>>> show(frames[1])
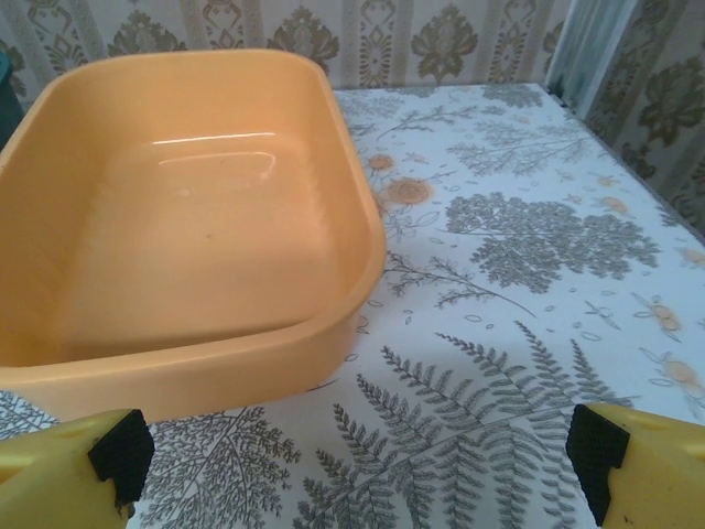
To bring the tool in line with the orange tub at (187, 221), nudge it left.
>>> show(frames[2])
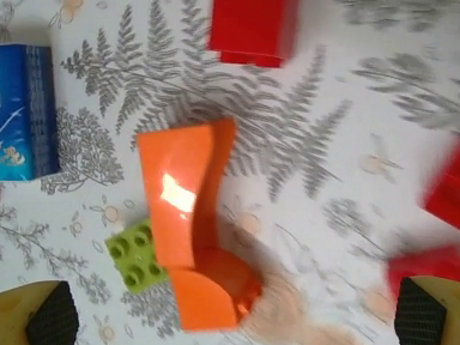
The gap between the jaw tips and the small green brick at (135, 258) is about 15.5 cm.
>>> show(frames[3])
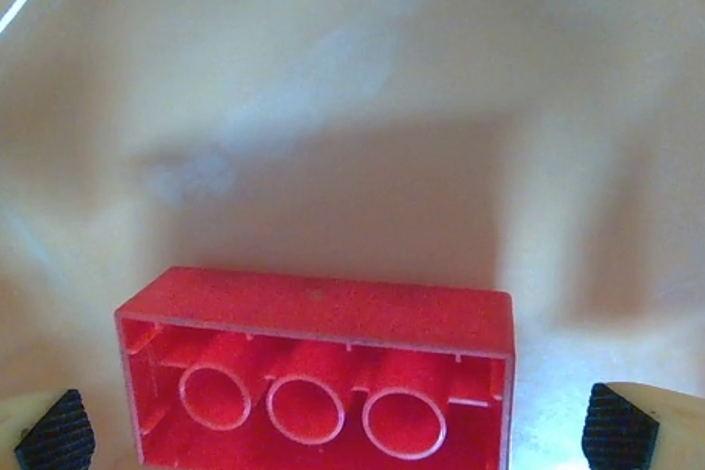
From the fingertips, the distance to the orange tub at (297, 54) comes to 6.0 cm.
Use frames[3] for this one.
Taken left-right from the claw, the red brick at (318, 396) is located 0.3 cm left.
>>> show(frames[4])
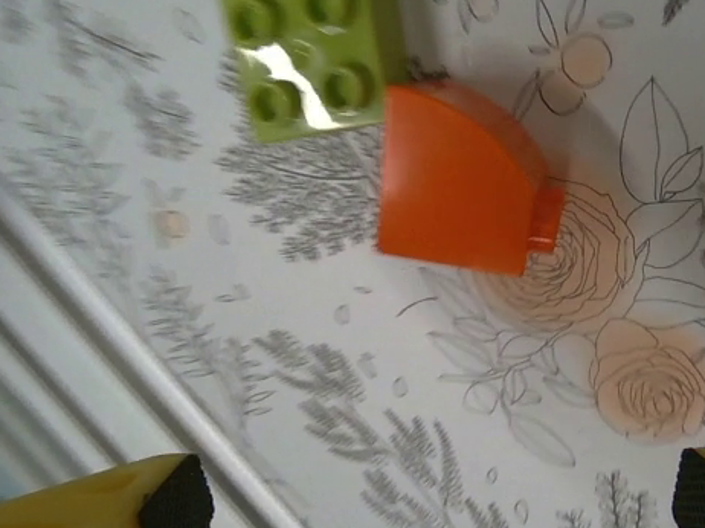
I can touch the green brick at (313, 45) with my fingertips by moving 2.5 cm left, 5.9 cm up and 5.4 cm forward.
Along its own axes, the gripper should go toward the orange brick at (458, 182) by 0.3 cm right and 3.8 cm up.
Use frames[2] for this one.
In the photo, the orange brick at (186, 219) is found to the left of the gripper.
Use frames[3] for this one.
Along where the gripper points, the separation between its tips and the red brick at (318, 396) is 0.7 cm.
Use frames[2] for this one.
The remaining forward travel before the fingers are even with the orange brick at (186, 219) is 10.3 cm.
